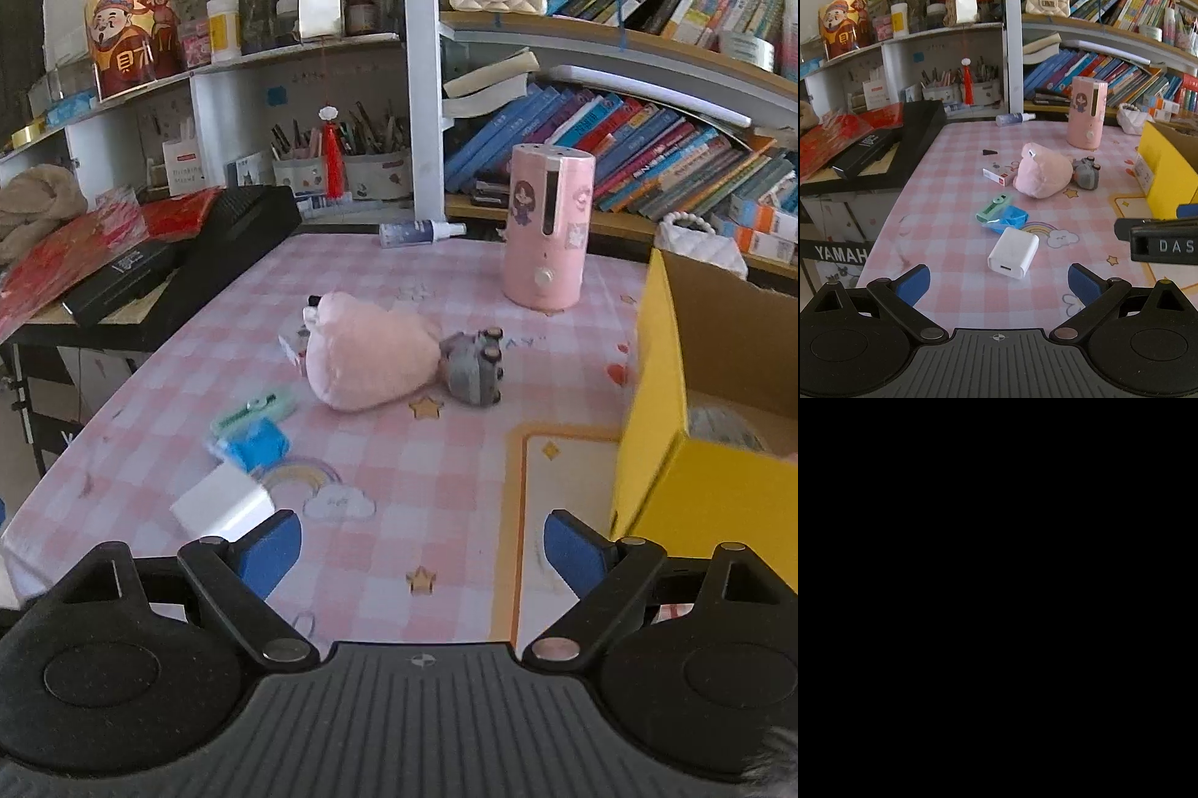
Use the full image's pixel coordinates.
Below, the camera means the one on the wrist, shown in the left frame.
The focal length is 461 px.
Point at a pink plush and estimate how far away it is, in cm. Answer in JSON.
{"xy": [369, 352], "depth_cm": 30.9}
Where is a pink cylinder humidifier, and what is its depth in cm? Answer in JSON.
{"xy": [547, 228], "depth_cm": 39.7}
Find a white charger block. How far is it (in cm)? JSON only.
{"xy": [224, 505], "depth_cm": 24.7}
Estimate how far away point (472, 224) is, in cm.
63.4
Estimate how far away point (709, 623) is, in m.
0.054
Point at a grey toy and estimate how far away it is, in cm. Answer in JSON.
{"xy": [474, 367], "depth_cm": 32.4}
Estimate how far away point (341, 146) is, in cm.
73.1
